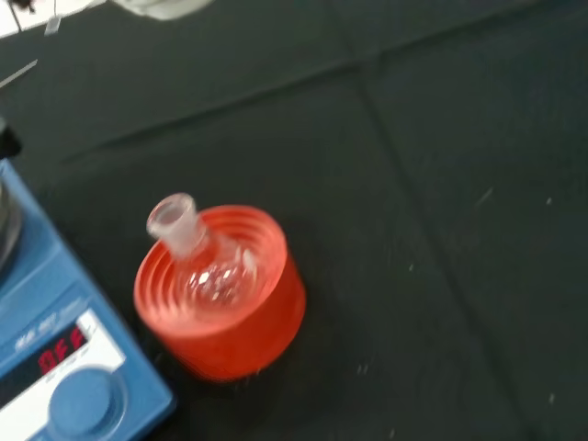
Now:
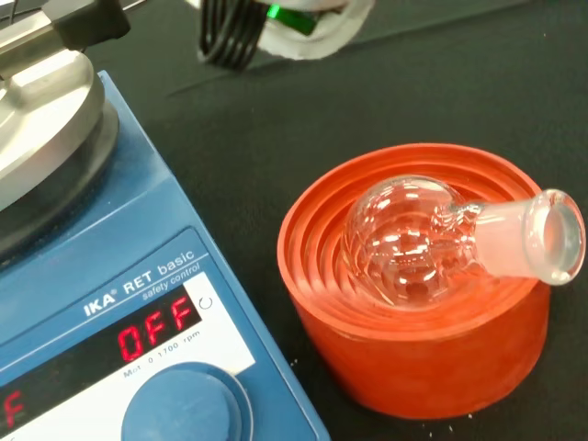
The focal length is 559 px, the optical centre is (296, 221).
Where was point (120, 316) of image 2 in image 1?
[39, 345]
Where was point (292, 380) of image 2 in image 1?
[148, 368]
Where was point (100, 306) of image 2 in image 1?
[25, 341]
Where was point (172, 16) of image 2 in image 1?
[56, 87]
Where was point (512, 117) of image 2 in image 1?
[301, 171]
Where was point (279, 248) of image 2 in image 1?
[136, 289]
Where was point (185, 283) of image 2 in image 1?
[77, 319]
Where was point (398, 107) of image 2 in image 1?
[230, 166]
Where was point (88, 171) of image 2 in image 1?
[5, 250]
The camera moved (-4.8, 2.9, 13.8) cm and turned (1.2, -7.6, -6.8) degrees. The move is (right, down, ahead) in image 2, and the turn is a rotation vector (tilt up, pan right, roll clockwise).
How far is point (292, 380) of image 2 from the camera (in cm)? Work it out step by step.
Match in image 1: (148, 368)
Lens distortion: small
Without the rotation = (148, 368) rotated by (-1.2, 7.6, 6.8) degrees = (208, 362)
Disparity in x = 208 - 292 = -84 px
Pixels from centre = 208 - 296 = -88 px
Depth = (focal length · move right - pixels from centre · move ahead) / disparity = (559 · (-4.8) - (-88) · 13.8) / (-84) = (-2683.2 - (-1214.4)) / (-84) = -1468.8 / (-84) = 17.5 cm
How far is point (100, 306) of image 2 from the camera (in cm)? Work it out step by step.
Match in image 1: (25, 341)
Lens distortion: small
Without the rotation = (25, 341) rotated by (-1.2, 7.6, 6.8) degrees = (98, 319)
Disparity in y = 319 - 306 = 13 px
Pixels from centre = 319 - 221 = 98 px
Depth = (focal length · move down - pixels from centre · move ahead) / disparity = (559 · 2.9 - 98 · 13.8) / 13 = (1621.1 - 1352.4) / 13 = 268.7 / 13 = 20.7 cm
